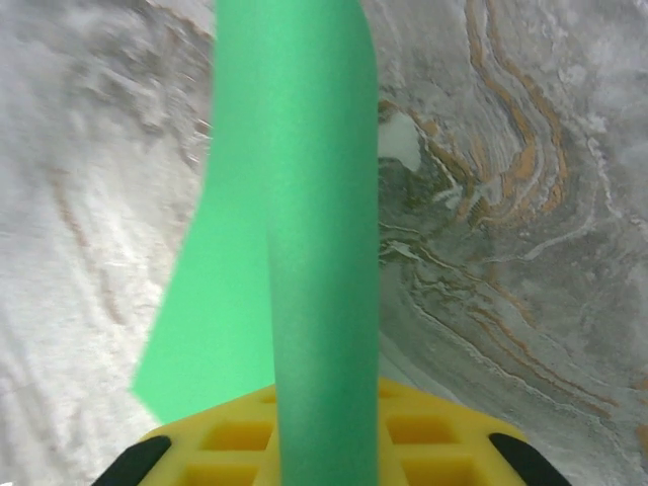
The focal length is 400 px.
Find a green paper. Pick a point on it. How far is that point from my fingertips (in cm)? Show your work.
Where the fingertips would meet: at (329, 393), depth ≈ 9.3 cm
Green paper: at (318, 137), depth ≈ 5.5 cm
Ahead = object depth − fingertip depth = 5.5 − 9.3 = -3.8 cm
Right of the fingertips ≈ -0.2 cm
Down from the fingertips ≈ -5.0 cm
Distance = √(ahead² + right² + down²) = √((-3.8)² + (-0.2)² + (-5.0)²) = 6.3 cm
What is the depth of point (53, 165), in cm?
24.6
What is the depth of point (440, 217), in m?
0.127
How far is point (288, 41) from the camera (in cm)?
5.6
